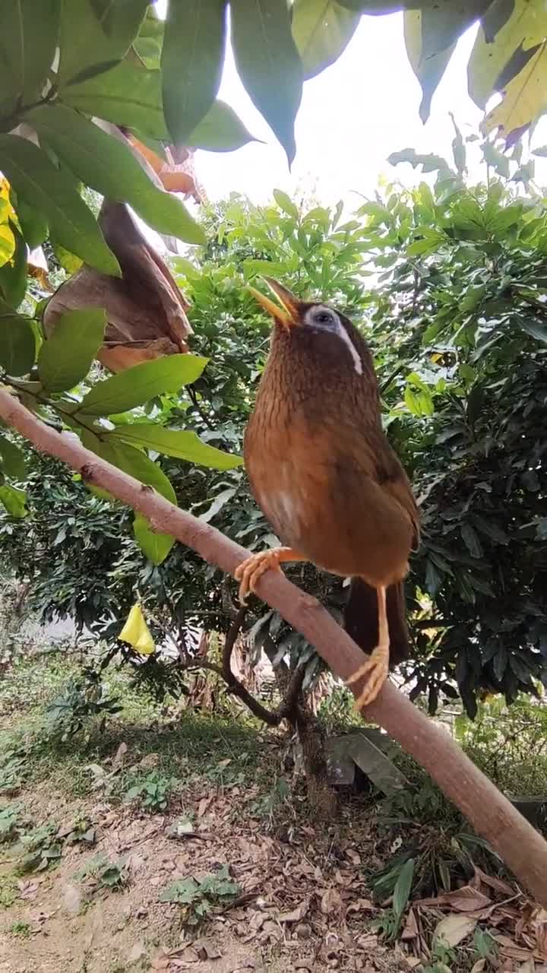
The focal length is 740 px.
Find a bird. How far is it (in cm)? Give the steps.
Position in the image: (332, 476)
Opposite edges: (270, 277), (379, 692)
Size in the image = sqrt((379 - 270)**2 + (692 - 277)**2) = 429 px
Physical size ~ 19.7 cm
Depth = focal length * physical size / size in the image = 740 * 19.7 / 429 = 34.0 cm
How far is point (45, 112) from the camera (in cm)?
23.7
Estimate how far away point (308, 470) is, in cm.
32.3
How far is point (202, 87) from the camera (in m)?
0.207
